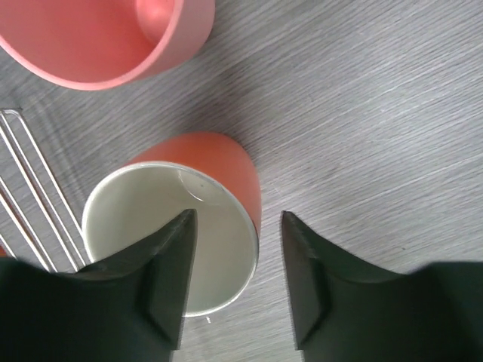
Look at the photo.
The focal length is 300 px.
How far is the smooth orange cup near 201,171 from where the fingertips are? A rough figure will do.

39 millimeters

